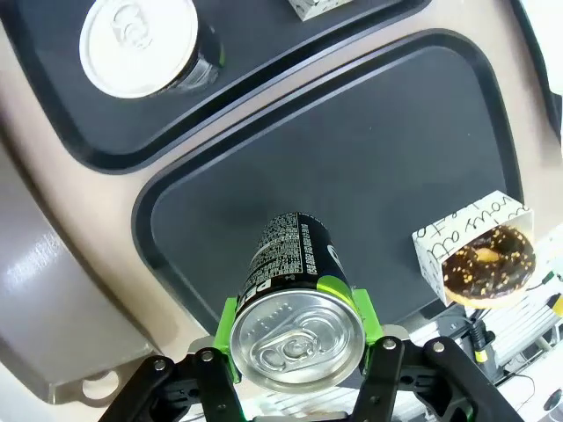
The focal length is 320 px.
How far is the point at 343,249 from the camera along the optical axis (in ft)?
0.91

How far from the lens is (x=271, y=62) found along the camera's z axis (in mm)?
214

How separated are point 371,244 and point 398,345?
18.7 cm

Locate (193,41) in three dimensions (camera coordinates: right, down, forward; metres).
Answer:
(-0.034, -0.067, 0.107)

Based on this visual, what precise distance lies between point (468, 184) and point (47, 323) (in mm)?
478

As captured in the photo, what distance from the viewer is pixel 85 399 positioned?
319 mm

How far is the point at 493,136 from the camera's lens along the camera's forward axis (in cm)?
24.2

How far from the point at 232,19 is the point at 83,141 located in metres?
0.15

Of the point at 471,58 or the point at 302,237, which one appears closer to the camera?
the point at 302,237

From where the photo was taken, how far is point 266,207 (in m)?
0.26

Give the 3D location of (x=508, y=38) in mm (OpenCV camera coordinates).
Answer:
(211, -164, 207)

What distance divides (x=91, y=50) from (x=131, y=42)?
0.02m

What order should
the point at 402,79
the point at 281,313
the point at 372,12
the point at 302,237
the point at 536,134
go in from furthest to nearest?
1. the point at 536,134
2. the point at 402,79
3. the point at 372,12
4. the point at 302,237
5. the point at 281,313

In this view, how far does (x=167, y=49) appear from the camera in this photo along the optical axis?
10.7 cm

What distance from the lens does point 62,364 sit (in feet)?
1.04

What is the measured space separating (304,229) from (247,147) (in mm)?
93

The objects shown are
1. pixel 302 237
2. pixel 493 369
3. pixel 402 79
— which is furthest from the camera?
pixel 493 369

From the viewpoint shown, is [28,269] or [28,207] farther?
[28,269]

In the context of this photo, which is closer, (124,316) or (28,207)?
(28,207)

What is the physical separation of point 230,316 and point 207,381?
0.04 metres

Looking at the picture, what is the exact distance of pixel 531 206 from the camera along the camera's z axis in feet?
0.92

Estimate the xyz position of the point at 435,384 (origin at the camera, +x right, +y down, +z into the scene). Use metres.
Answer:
(0.050, 0.055, 0.086)

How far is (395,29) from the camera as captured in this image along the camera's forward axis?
8.13 inches
